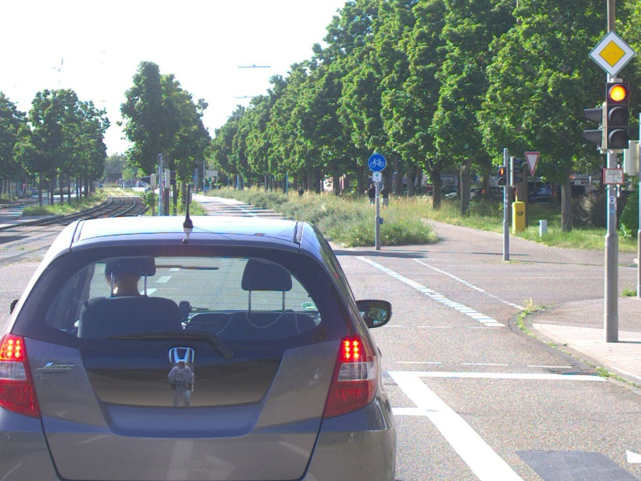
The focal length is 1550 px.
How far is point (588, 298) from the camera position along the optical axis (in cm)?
2866

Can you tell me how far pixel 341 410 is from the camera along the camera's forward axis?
594 centimetres

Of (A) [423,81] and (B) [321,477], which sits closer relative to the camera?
(B) [321,477]

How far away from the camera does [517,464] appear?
9818mm

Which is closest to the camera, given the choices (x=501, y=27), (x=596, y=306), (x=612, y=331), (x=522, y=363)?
(x=522, y=363)

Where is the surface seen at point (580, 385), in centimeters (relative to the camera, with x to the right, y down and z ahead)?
(248, 137, 1480)

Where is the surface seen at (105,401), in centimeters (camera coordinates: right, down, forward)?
(-80, 59, 574)

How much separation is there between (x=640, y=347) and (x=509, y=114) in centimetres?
3741

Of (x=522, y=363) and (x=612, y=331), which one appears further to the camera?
(x=612, y=331)

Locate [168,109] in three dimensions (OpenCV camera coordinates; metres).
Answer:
(-5.53, -4.71, 56.15)

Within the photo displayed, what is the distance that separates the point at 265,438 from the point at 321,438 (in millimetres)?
209

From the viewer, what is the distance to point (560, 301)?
2732 cm

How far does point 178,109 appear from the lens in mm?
56183

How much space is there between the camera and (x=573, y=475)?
30.9ft

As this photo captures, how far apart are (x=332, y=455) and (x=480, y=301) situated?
2213 cm

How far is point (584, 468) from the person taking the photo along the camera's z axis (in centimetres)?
973

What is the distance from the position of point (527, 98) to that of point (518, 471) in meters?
44.2

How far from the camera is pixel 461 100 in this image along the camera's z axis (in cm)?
6642

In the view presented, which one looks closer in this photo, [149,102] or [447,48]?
[149,102]

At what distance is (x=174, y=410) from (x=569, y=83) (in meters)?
47.2

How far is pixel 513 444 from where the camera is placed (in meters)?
10.7

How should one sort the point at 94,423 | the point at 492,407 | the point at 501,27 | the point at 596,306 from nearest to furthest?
1. the point at 94,423
2. the point at 492,407
3. the point at 596,306
4. the point at 501,27

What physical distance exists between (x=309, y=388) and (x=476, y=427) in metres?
6.03
